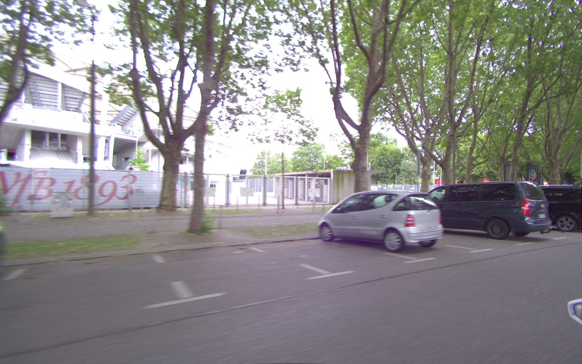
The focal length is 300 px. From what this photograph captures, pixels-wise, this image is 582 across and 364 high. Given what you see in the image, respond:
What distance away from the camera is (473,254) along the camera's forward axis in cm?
700

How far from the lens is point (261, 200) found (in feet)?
82.8

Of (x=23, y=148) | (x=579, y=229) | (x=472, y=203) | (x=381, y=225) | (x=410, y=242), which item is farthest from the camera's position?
(x=23, y=148)

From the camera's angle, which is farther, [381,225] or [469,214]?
[469,214]

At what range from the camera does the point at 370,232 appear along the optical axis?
8.21 meters

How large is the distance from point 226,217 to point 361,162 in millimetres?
7003

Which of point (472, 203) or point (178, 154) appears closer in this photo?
point (472, 203)

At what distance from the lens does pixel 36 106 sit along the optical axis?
61.9 m

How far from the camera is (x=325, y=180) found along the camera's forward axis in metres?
28.7

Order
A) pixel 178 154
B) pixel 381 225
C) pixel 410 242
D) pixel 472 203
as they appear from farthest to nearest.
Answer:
1. pixel 178 154
2. pixel 472 203
3. pixel 410 242
4. pixel 381 225

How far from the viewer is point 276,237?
993 centimetres

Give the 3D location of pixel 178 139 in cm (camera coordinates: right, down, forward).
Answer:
(-630, -239, 1643)

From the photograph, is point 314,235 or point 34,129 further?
point 34,129

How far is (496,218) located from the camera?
33.0 feet

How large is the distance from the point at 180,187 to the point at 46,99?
61153 millimetres

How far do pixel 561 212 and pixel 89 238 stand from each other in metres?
17.8

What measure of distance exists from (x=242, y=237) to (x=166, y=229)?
3220mm

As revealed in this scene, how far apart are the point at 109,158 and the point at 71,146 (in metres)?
12.0

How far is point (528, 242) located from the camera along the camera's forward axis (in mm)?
8816

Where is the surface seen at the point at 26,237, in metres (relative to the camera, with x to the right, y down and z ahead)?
(-7.98, 1.53, 8.93)

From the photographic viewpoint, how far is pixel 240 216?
15164 mm

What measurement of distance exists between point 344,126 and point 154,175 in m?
14.6

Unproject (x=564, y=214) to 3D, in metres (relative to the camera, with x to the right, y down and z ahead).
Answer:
(11.29, 1.18, 12.40)
